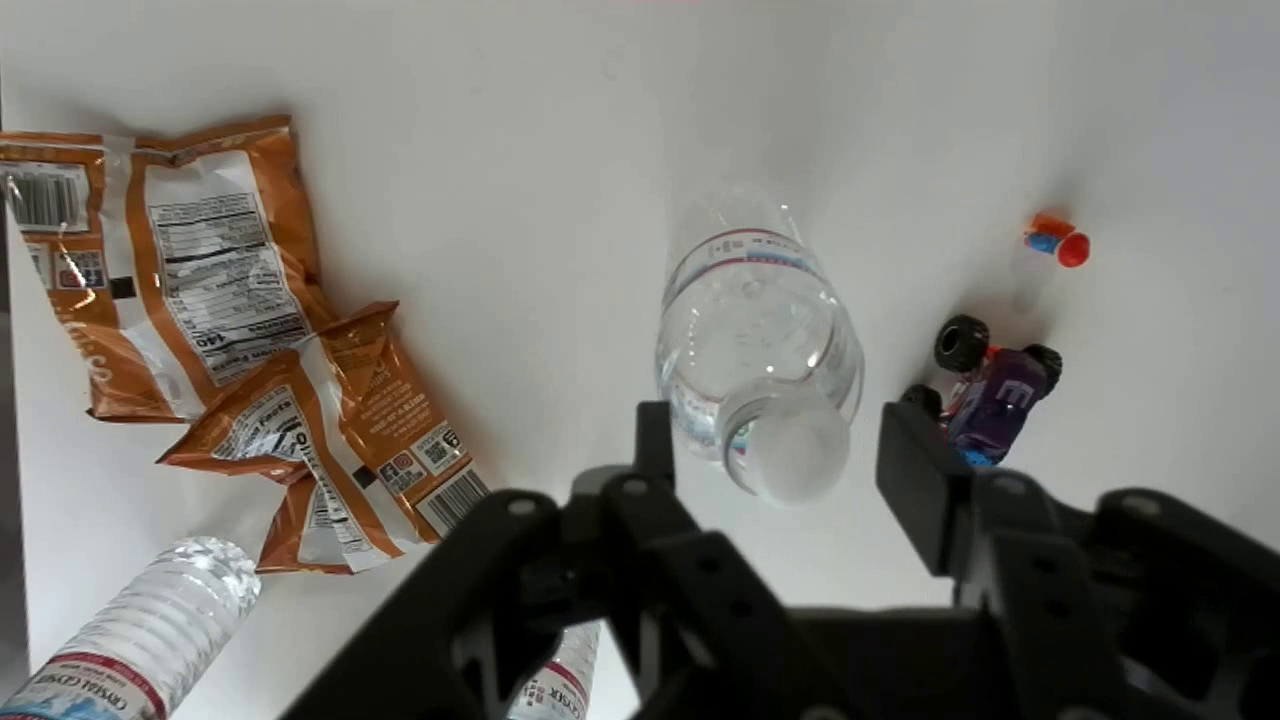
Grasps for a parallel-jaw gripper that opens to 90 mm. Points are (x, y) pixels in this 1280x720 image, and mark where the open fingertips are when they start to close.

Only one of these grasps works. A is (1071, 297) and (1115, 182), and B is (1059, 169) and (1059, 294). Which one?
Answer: B

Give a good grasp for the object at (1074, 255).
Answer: [[1020, 267], [1076, 198]]

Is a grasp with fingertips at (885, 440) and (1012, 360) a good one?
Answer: No

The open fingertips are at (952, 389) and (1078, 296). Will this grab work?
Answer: No

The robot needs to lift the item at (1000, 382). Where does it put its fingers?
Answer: [[917, 413], [1046, 325]]

